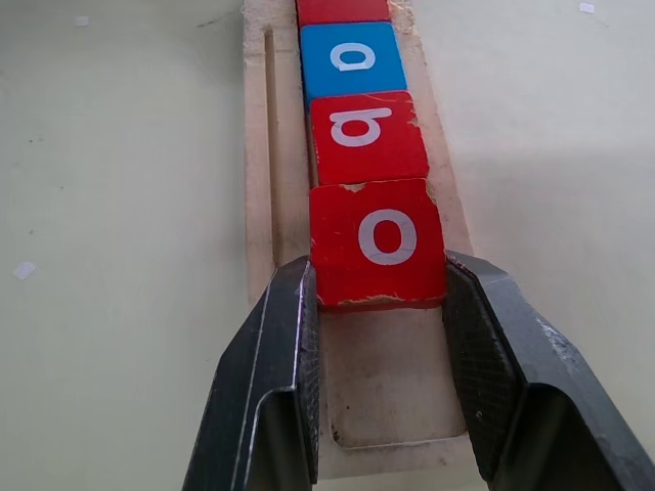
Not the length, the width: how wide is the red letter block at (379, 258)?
about 3.0 centimeters

